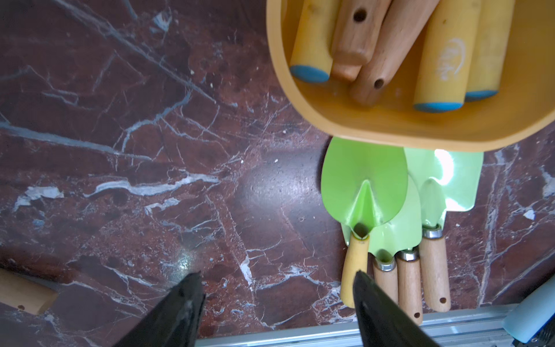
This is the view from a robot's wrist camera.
The horizontal and vertical correction to target the shovel at 365,174 is 7.5 centimeters to the right and 1.3 centimeters up.
Seen from the wrist camera, the yellow handle at 357,251 is offset from the fingertips by 7.8 centimeters to the right.
In the gripper's forward direction, the gap from the tips to the shovel at 365,174 measures 8.4 centimeters.
